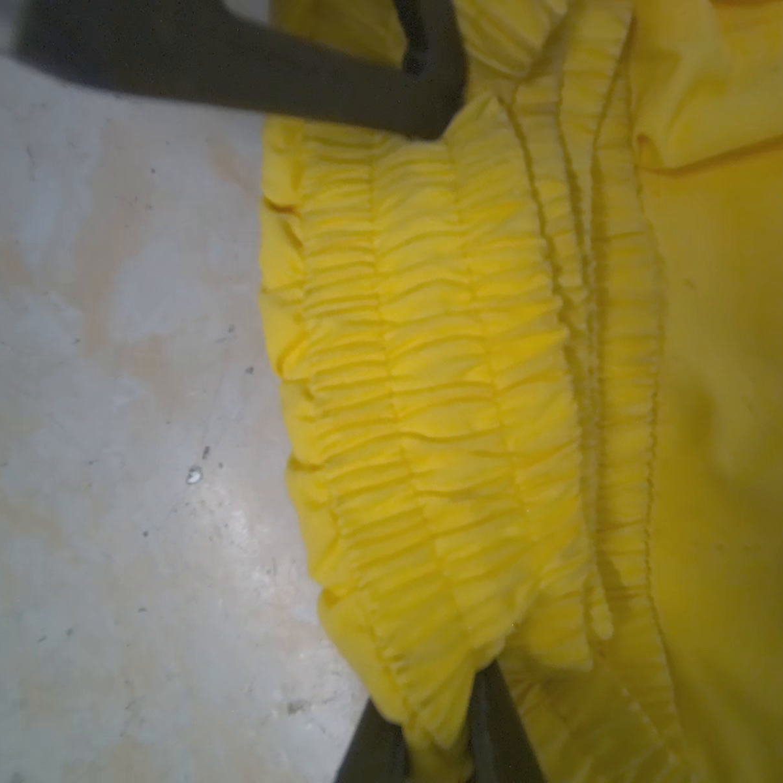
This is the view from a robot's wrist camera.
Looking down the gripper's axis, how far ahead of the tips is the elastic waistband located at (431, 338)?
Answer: 1.5 cm
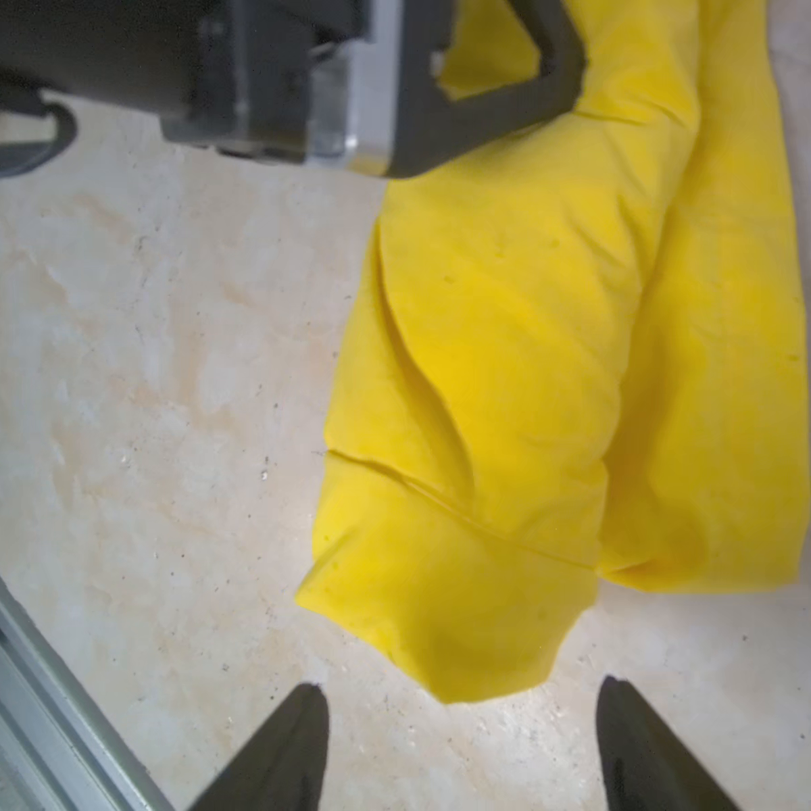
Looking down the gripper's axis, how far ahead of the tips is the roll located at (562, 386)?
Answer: 5.0 cm
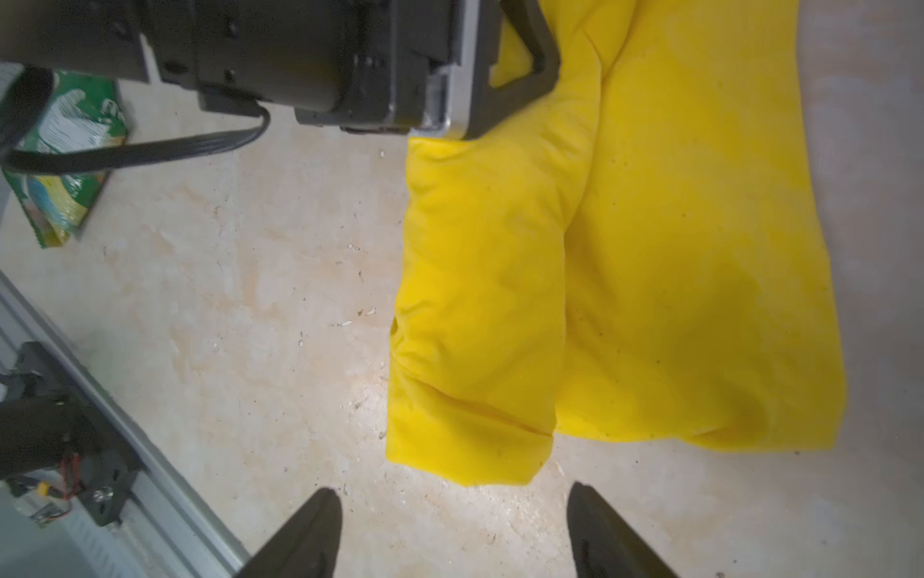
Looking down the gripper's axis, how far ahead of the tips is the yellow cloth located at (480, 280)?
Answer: 6.4 cm
